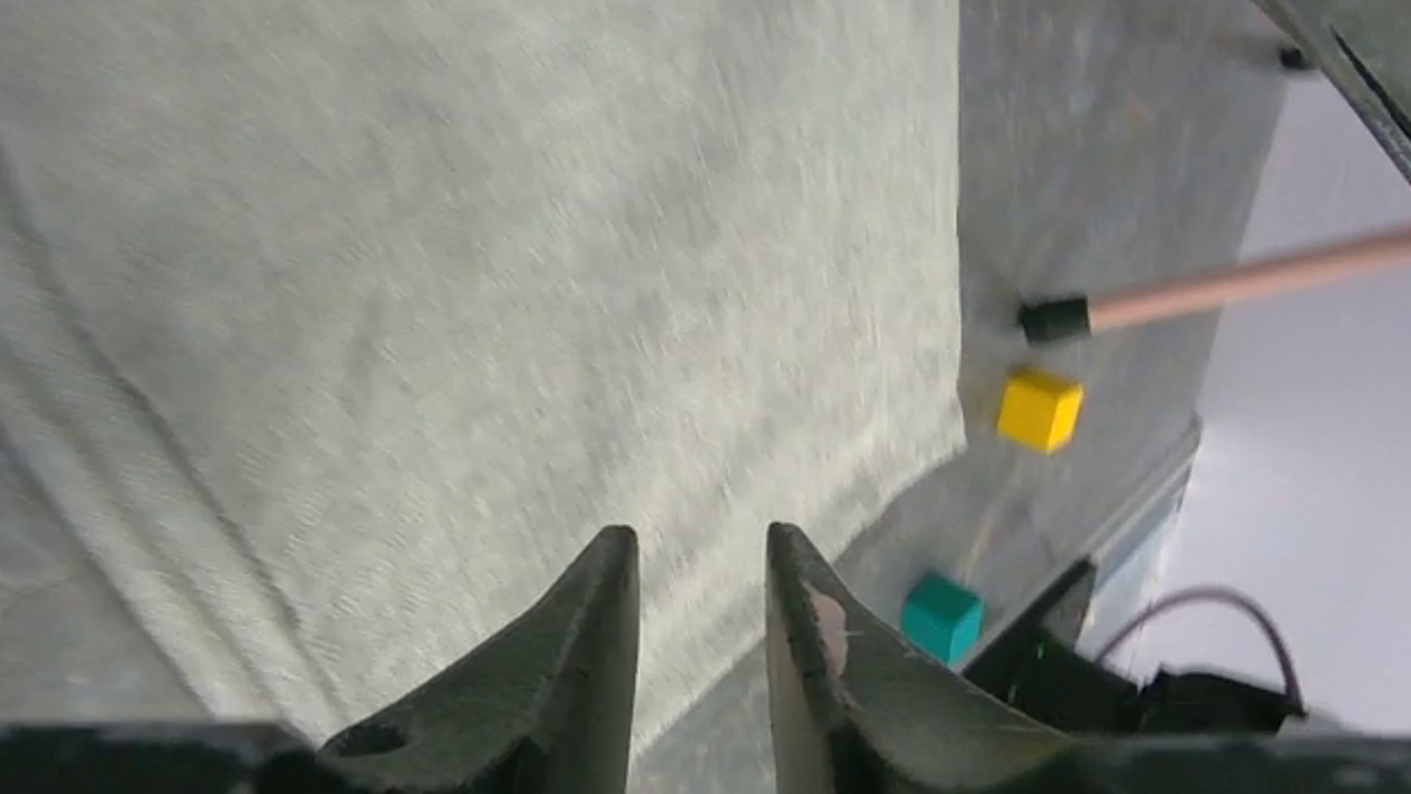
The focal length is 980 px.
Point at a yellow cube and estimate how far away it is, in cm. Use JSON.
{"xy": [1043, 397], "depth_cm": 41.6}
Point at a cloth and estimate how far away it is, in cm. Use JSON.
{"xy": [396, 188], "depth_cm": 17.4}
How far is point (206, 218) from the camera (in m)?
0.152
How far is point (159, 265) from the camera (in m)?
0.149
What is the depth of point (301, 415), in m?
0.176
